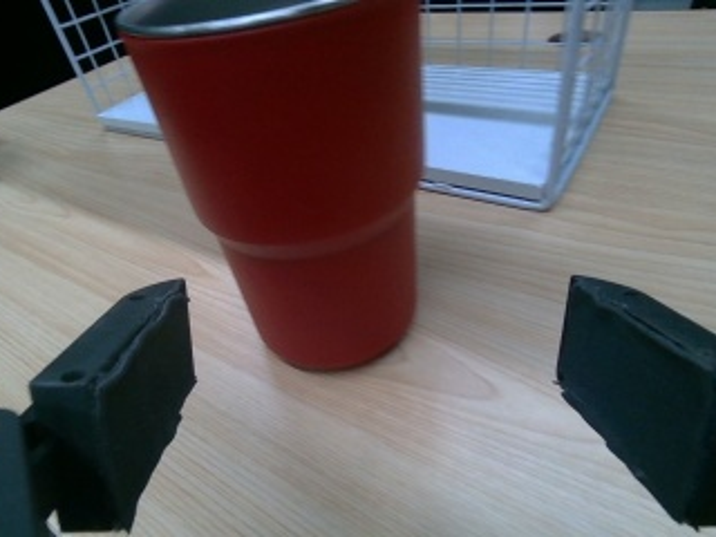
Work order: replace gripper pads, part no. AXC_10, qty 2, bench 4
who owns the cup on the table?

Can't tell from the photo

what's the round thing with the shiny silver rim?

It's a red tumbler-style cup.

From where this photo was taken, how far away is the surface at (439, 506) in centimeters? Roughly is fine. Answer in JSON.

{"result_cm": 15}

quick q: the surface at (515, 79) farther from cam than the tumbler at (291, 168)? Answer in JSON.

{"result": true}

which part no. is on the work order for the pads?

The part number is AXC_10.

Need depth of the surface at (529, 155) from the camera. [centimeters] Roughly is fine. Answer in JSON.

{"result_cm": 29}

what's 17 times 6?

17 times 6 is 102.

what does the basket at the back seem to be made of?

White coated metal wire

